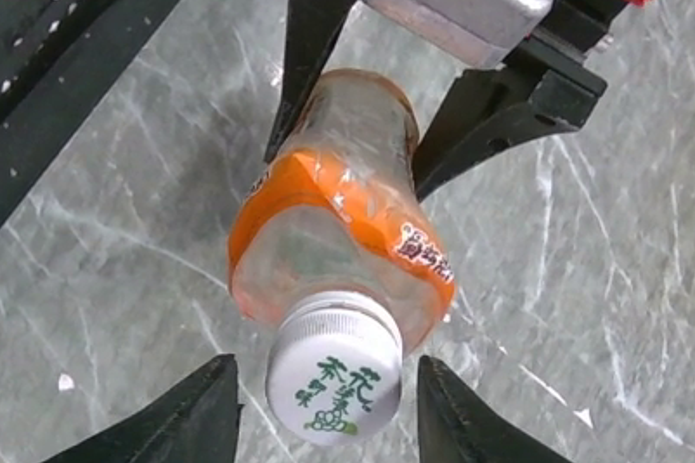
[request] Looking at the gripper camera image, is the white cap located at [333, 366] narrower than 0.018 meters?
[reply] No
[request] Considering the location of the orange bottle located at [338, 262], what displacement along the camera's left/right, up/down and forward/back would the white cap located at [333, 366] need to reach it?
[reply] 0.001 meters right, then 0.023 meters up, then 0.036 meters forward
